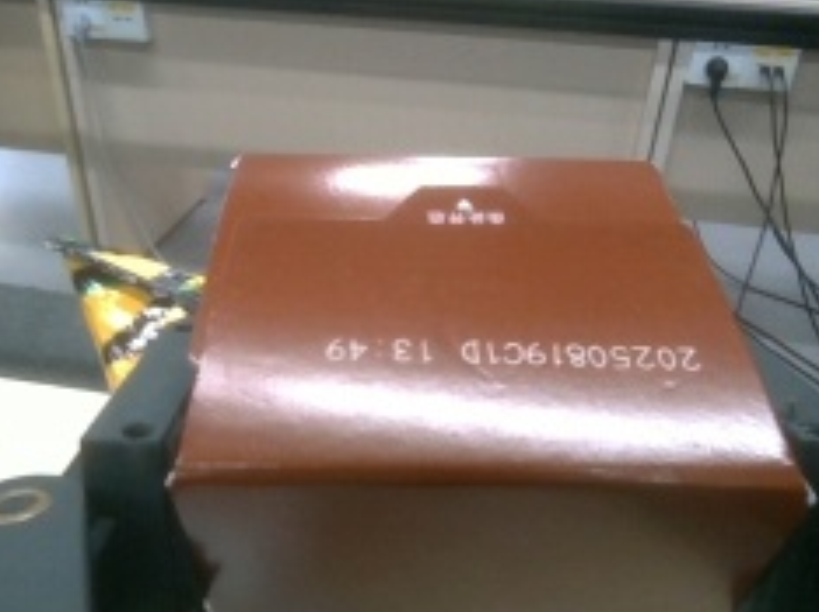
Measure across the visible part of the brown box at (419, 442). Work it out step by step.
True size ≈ 5.4 cm
Opposite edges: (183, 442), (782, 442)
Size in pixels = 782 − 183 = 599 px
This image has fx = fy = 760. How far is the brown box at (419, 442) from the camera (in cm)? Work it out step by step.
Depth = focal length × true size / size in pixels = 760 × 5.4 / 599 = 6.9 cm
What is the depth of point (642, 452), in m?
0.068
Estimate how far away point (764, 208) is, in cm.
139.2
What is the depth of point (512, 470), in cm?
6.7
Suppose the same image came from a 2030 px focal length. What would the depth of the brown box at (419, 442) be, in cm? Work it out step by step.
Depth = focal length × true size / size in pixels = 2030 × 5.4 / 599 = 18.3 cm
